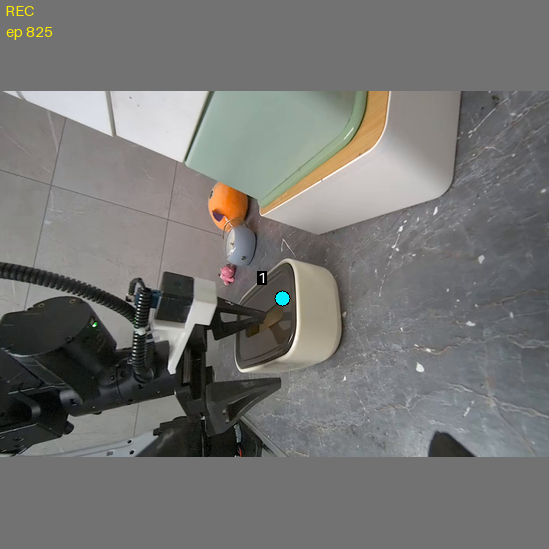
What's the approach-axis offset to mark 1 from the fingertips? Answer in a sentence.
The forward distance from the fingertips along the gripper's pointing direction to mark 1 is 21.1 cm.
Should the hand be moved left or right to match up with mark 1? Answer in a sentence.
To bring the tool in line with mark 1, nudge it left.
